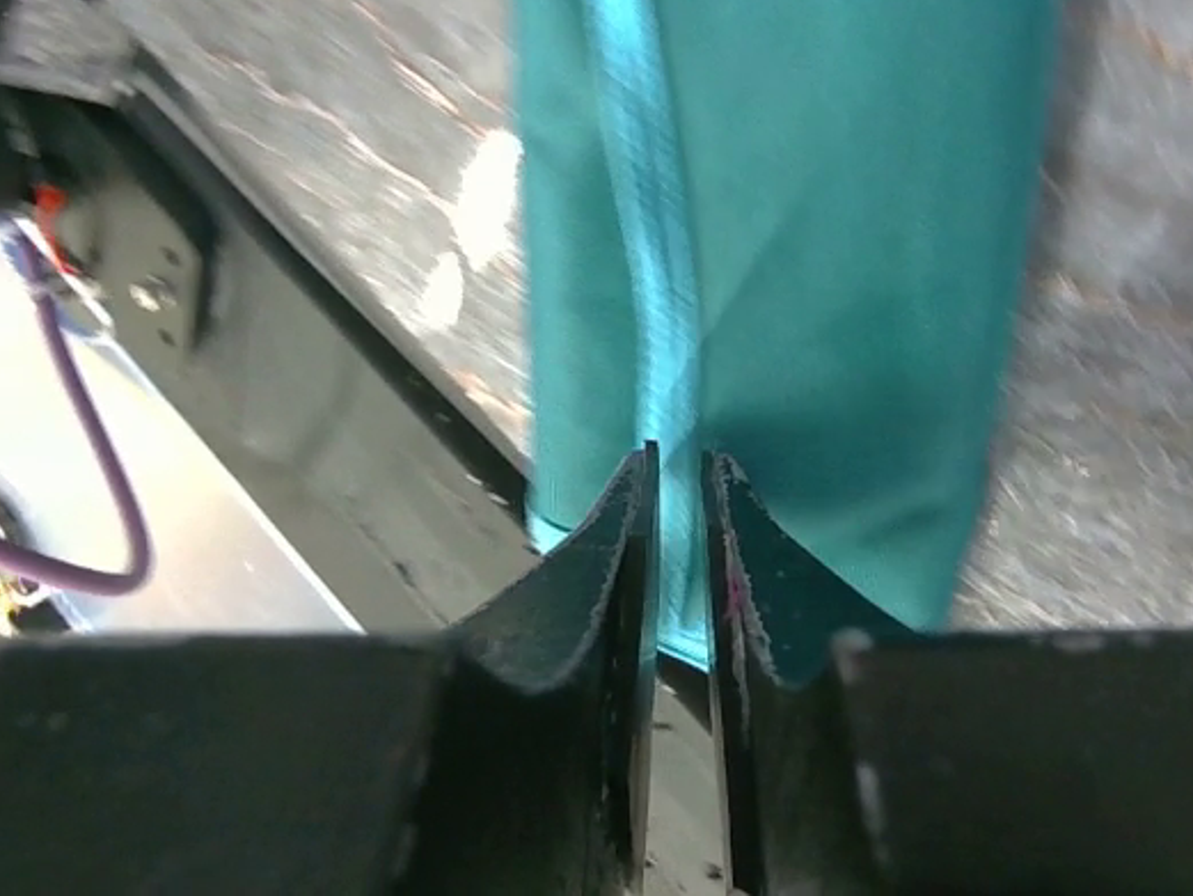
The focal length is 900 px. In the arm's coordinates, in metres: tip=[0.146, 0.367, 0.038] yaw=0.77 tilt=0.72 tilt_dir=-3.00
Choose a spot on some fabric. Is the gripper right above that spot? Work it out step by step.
Fabric: pixel (784, 1)
Spot straight below the gripper: (735, 429)
Gap right in the picture ≈ 0.005 m
Gap up in the picture ≈ 0.073 m
Picture right, in the arm's axes = (cos(yaw), sin(yaw)) = (cos(0.77), sin(0.77)) = (0.718, 0.696)
Picture up, in the arm's axes = (-sin(yaw), cos(yaw)) = (-0.696, 0.718)
Move = gap right × picture right + gap up × picture up = 0.005 × (0.718, 0.696) + 0.073 × (-0.696, 0.718) = (-0.047, 0.056) m
New position = tip + move = (0.146, 0.367) + (-0.047, 0.056) = (0.099, 0.423) m
Distance to move = √((-0.047)² + 0.056²) = 0.073 m
Lined up (within 0.02 m)? 0.073 ≥ 0.02, so no
